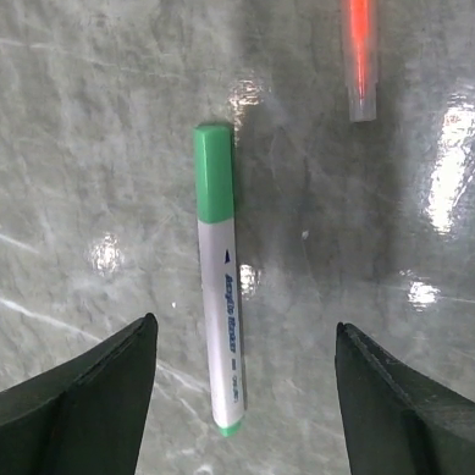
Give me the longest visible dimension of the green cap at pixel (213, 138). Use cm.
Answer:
3.2 cm
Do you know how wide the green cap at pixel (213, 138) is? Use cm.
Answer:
1.2 cm
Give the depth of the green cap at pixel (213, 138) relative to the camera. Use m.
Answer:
0.152 m
